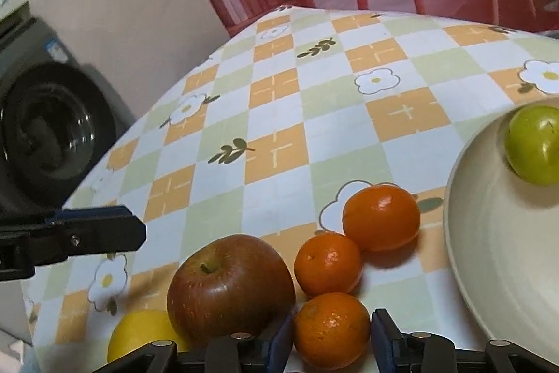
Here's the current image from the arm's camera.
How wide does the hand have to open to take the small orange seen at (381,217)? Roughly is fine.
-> 4 centimetres
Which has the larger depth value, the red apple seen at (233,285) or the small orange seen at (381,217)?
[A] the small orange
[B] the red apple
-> [A]
